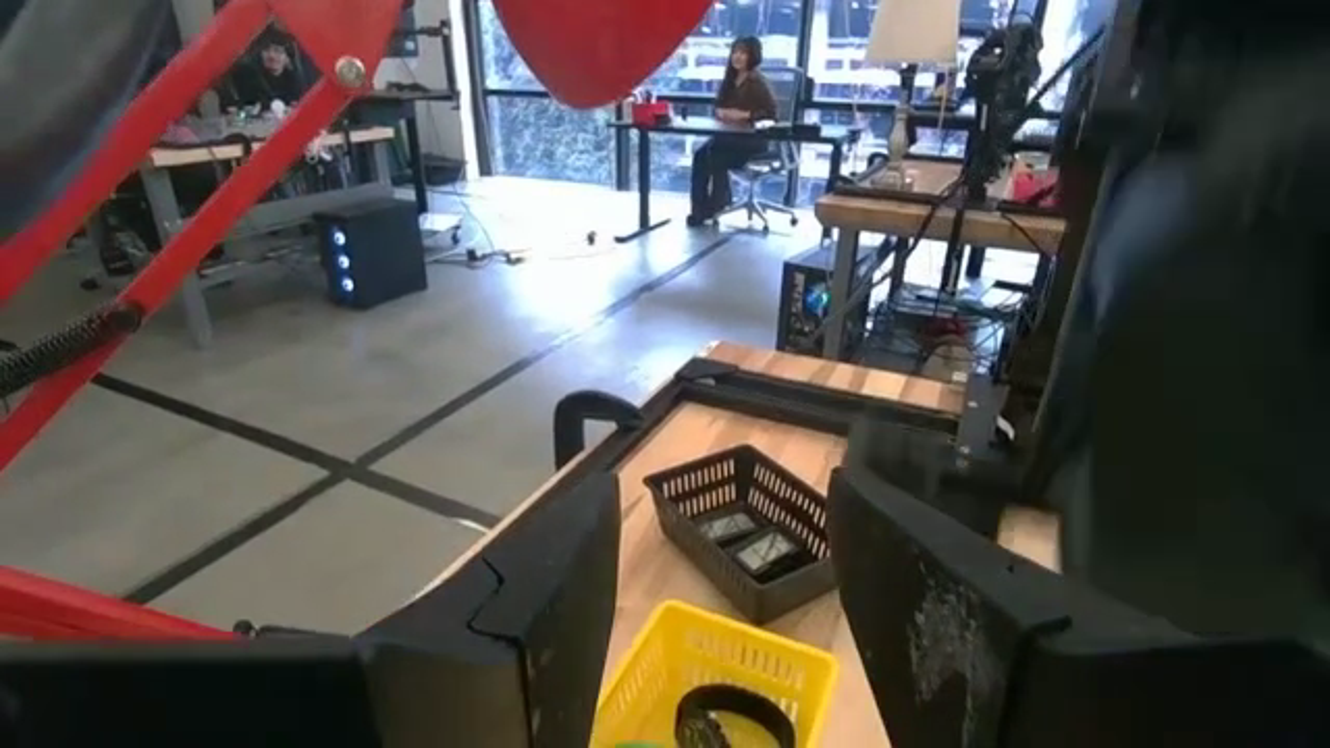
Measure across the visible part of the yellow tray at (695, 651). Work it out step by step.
Physical size ~ 12.4 cm
Edge pixels: (616, 674), (836, 674)
Size in pixels = 836 - 616 = 220 px
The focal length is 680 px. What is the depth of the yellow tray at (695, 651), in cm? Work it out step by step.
Depth = focal length * physical size / size in pixels = 680 * 12.4 / 220 = 38.3 cm
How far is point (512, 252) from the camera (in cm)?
434.9
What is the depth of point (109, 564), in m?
1.775
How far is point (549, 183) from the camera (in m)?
5.315
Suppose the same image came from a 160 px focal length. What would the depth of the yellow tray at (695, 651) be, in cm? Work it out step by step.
Depth = focal length * physical size / size in pixels = 160 * 12.4 / 220 = 9.0 cm
